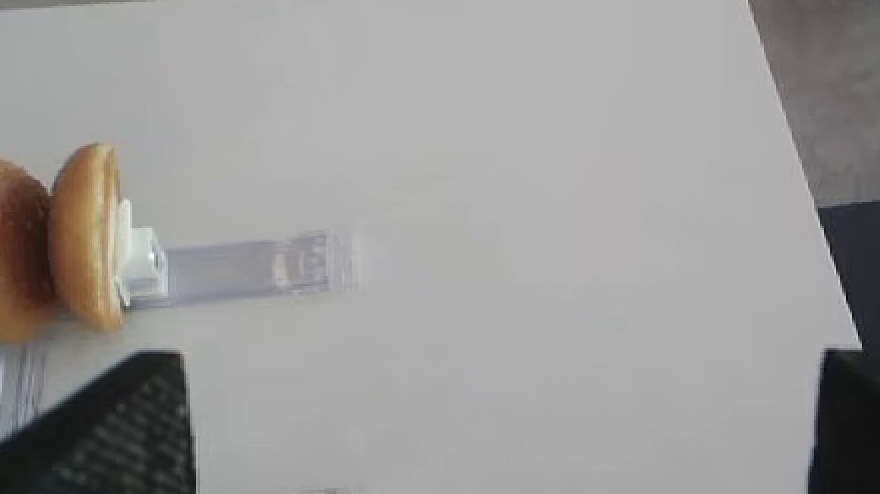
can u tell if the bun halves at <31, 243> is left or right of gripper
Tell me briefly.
Hmm, left.
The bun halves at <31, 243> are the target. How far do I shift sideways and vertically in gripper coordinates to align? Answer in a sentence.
Move 22.8 centimetres left and 12.2 centimetres down.
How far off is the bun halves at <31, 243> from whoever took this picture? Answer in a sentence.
It's roughly 47.8 centimetres from the lens.
